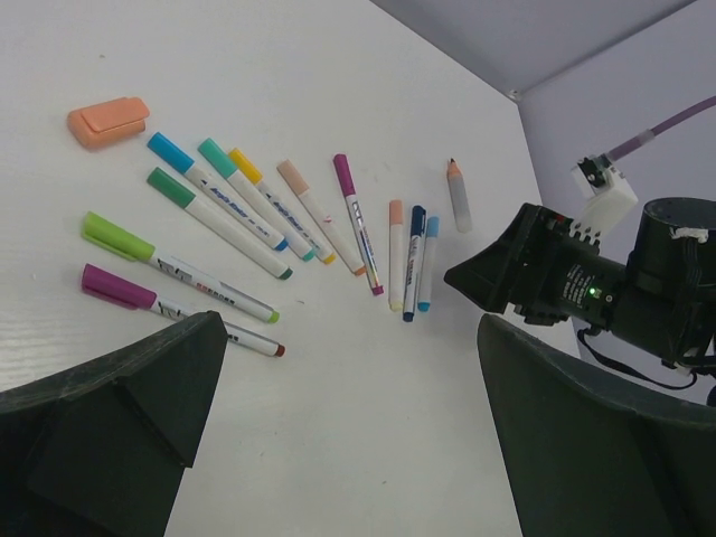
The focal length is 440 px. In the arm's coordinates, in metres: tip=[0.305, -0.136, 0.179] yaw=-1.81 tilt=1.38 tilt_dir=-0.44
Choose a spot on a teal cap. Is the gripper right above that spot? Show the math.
Teal cap: at (209, 148)
Spot straight below the gripper: (157, 377)
Error right in the image: about 0.002 m
Error up in the image: about 0.166 m
Image right, in the arm's axes = (cos(yaw), sin(yaw)) = (cos(-1.81), sin(-1.81)) = (-0.237, -0.972)
Image up, in the arm's axes = (-sin(yaw), cos(yaw)) = (0.972, -0.237)
Move = error right * image right + error up * image up = 0.002 * (-0.237, -0.972) + 0.166 * (0.972, -0.237) = (0.161, -0.041) m
New position = tip + move = (0.305, -0.136) + (0.161, -0.041) = (0.466, -0.177) m
Length of the move = sqrt(0.161^2 + (-0.041)^2) = 0.166 m
Lined up (within 0.02 m)? 0.166 >= 0.02, so no
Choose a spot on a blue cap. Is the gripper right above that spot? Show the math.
Blue cap: at (160, 144)
Spot straight below the gripper: (157, 377)
Error right in the image: about -0.032 m
Error up in the image: about 0.151 m
Image right, in the arm's axes = (cos(yaw), sin(yaw)) = (cos(-1.81), sin(-1.81)) = (-0.237, -0.972)
Image up, in the arm's axes = (-sin(yaw), cos(yaw)) = (0.972, -0.237)
Move = error right * image right + error up * image up = -0.032 * (-0.237, -0.972) + 0.151 * (0.972, -0.237) = (0.154, -0.005) m
New position = tip + move = (0.305, -0.136) + (0.154, -0.005) = (0.459, -0.141) m
Length of the move = sqrt(0.154^2 + (-0.005)^2) = 0.154 m
Lined up (within 0.02 m)? 0.154 >= 0.02, so no
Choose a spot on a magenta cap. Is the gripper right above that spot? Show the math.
Magenta cap: at (101, 284)
Spot straight below the gripper: (157, 377)
Error right in the image: about -0.044 m
Error up in the image: about 0.045 m
Image right, in the arm's axes = (cos(yaw), sin(yaw)) = (cos(-1.81), sin(-1.81)) = (-0.237, -0.972)
Image up, in the arm's axes = (-sin(yaw), cos(yaw)) = (0.972, -0.237)
Move = error right * image right + error up * image up = -0.044 * (-0.237, -0.972) + 0.045 * (0.972, -0.237) = (0.054, 0.032) m
New position = tip + move = (0.305, -0.136) + (0.054, 0.032) = (0.359, -0.104) m
Length of the move = sqrt(0.054^2 + 0.032^2) = 0.063 m
Lined up (within 0.02 m)? 0.063 >= 0.02, so no
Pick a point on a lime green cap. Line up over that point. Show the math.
Lime green cap: at (101, 232)
Spot straight below the gripper: (157, 377)
Error right in the image: about -0.051 m
Error up in the image: about 0.076 m
Image right, in the arm's axes = (cos(yaw), sin(yaw)) = (cos(-1.81), sin(-1.81)) = (-0.237, -0.972)
Image up, in the arm's axes = (-sin(yaw), cos(yaw)) = (0.972, -0.237)
Move = error right * image right + error up * image up = -0.051 * (-0.237, -0.972) + 0.076 * (0.972, -0.237) = (0.086, 0.032) m
New position = tip + move = (0.305, -0.136) + (0.086, 0.032) = (0.391, -0.104) m
Length of the move = sqrt(0.086^2 + 0.032^2) = 0.092 m
Lined up before moving (within 0.02 m)? 0.092 >= 0.02, so no
